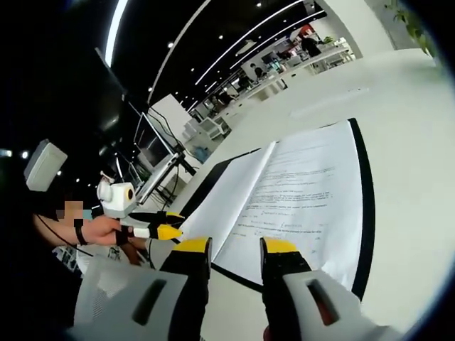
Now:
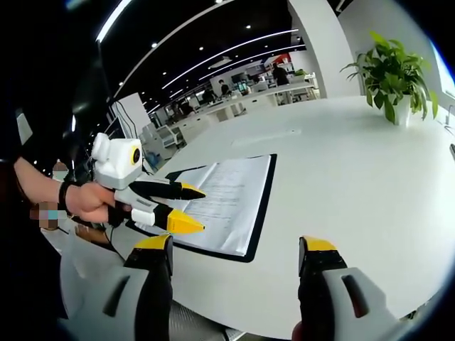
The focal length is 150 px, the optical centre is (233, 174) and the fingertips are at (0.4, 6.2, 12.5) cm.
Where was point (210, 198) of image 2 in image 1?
[279, 197]
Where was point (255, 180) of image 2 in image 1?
[343, 157]
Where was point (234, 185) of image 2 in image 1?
[313, 171]
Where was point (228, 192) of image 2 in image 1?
[307, 184]
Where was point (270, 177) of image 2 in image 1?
[362, 150]
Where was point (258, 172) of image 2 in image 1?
[342, 145]
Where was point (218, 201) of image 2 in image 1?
[294, 201]
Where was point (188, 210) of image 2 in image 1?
[245, 219]
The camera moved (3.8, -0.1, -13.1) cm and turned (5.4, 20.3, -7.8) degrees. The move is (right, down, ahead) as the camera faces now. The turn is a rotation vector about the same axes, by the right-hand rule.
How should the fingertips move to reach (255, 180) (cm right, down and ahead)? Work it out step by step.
Same point in image 1: (343, 157)
Lens distortion: too large to triangulate
Estimated depth ≈ 35.0 cm
Right of the camera = (x - centre x) * depth / focal length = (255 - 233) * 35.0 / 150 = 5.1 cm
Down from the camera = (y - centre y) * depth / focal length = (180 - 174) * 35.0 / 150 = 1.4 cm
Offset = (right, down, depth) - fingertips = (5.1, 1.4, 35.0) - (0.4, 6.2, 12.5) = (4.7, -4.8, 22.5) cm
Between the fingers? no
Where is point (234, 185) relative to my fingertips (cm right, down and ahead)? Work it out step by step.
Same point in image 1: (313, 171)
Lens distortion: too large to triangulate
Estimated depth ≈ 35.9 cm
Right of the camera ≈ 0.1 cm
Down from the camera ≈ 2.8 cm
Offset = (right, down, depth) - fingertips = (0.1, 2.8, 35.9) - (0.4, 6.2, 12.5) = (-0.3, -3.4, 23.4) cm
Between the fingers? no
